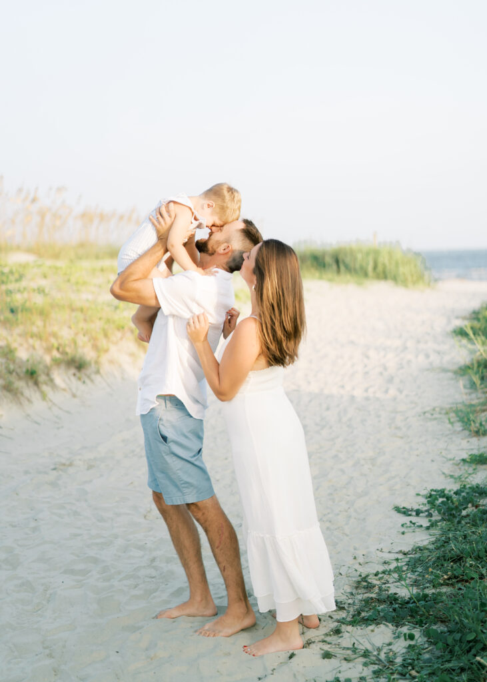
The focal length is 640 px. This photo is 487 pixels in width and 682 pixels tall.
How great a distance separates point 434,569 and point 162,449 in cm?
176

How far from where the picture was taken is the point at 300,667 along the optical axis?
2.86 metres

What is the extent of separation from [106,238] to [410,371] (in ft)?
31.3

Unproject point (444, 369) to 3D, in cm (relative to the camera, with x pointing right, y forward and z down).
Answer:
(299, 950, 42)

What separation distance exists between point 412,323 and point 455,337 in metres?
2.33

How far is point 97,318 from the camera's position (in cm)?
997

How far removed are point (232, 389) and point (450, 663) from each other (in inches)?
57.5

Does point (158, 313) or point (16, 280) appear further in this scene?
point (16, 280)

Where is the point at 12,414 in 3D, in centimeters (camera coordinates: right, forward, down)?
(-262, 724, 83)

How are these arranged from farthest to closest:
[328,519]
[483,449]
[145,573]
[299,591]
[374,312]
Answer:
[374,312], [483,449], [328,519], [145,573], [299,591]

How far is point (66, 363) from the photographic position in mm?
8398

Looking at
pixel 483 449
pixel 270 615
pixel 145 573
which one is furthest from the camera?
pixel 483 449

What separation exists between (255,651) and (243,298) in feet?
38.3

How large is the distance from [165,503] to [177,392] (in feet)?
1.99

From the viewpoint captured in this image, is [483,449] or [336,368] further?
[336,368]

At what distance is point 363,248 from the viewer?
21.5 meters

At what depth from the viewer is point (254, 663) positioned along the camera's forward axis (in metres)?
2.93

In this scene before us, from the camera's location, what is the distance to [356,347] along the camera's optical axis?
11.6m

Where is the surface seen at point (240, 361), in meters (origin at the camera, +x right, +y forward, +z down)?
(-0.01, 2.81, 0.09)

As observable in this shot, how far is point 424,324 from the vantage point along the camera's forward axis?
13.8 m

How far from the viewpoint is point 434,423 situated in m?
7.04

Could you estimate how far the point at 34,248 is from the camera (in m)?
14.8

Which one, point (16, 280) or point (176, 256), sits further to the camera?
point (16, 280)
